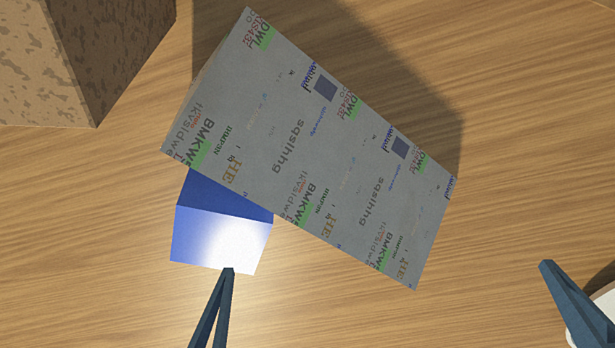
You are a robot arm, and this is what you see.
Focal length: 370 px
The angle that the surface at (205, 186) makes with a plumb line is 0 deg.
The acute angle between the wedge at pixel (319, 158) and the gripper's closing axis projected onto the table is 42 deg.
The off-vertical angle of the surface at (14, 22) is 90 deg.
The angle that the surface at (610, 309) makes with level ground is 0 deg.
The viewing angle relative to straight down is 42 deg.
